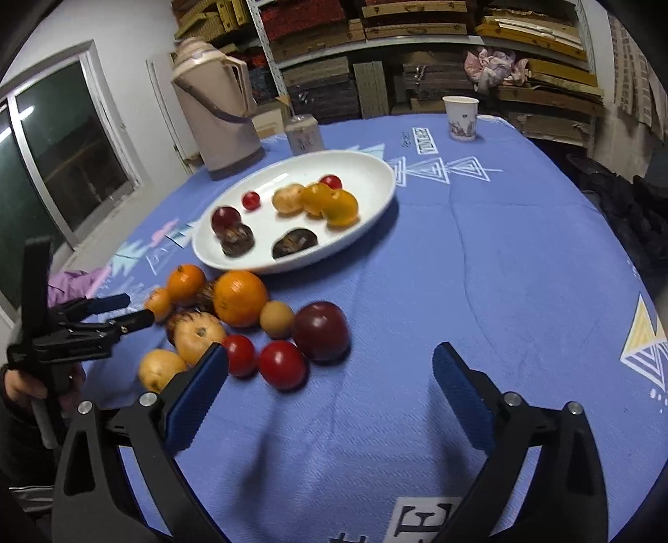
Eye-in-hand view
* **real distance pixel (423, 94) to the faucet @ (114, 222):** Faucet not found.
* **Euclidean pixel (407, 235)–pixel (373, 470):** 8.1 inches.
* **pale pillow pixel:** Not in view.
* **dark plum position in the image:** (320, 330)
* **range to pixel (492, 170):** 11.7 inches.
